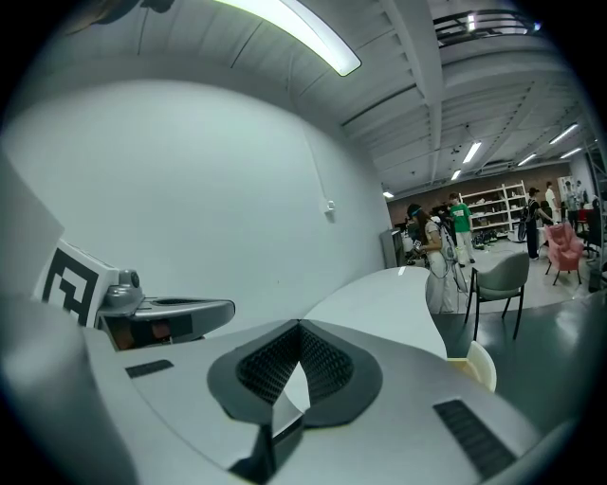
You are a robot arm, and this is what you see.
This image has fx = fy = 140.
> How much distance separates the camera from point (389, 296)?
Around 65.9 centimetres
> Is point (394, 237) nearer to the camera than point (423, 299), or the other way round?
Point (423, 299)
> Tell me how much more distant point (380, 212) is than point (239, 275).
Around 138.6 centimetres
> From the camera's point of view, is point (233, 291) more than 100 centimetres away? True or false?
False
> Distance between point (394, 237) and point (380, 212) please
Around 45.3 centimetres
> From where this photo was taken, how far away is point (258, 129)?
Around 67.5 centimetres
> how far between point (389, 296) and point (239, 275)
Around 72.9 centimetres
